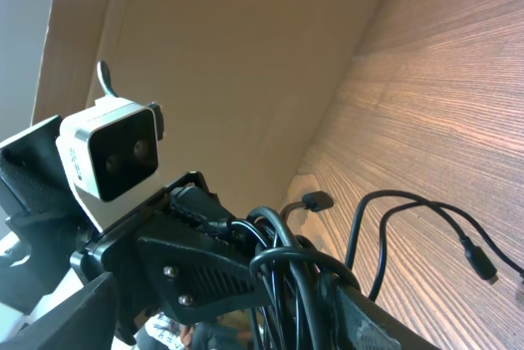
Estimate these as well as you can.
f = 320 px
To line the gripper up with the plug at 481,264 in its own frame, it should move 20.2 centimeters to the right and 9.9 centimeters down.
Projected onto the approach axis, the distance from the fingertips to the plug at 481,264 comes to 12.5 centimeters.
